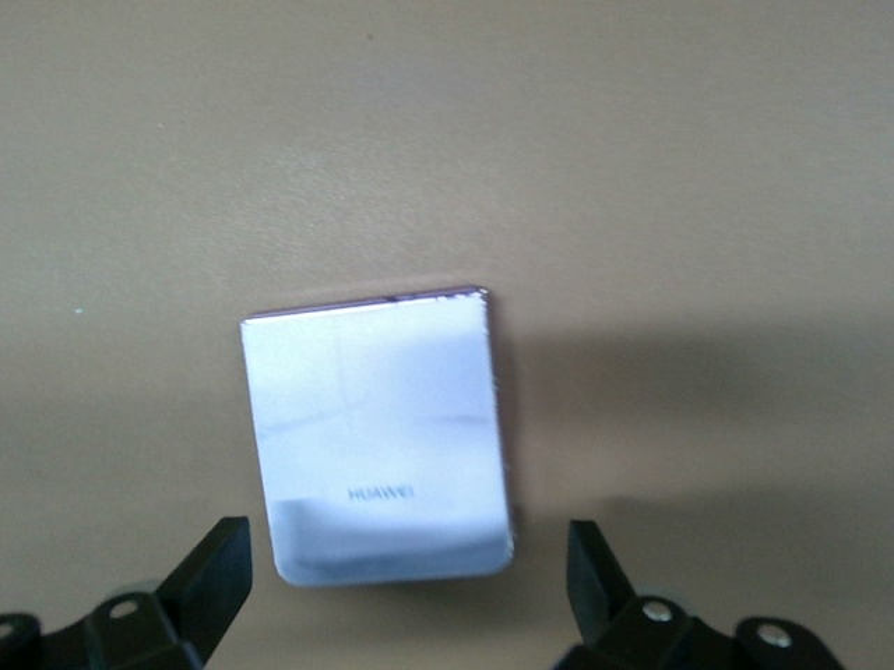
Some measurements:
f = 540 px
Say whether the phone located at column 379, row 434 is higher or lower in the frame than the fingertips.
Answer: higher
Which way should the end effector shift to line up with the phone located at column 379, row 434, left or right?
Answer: left
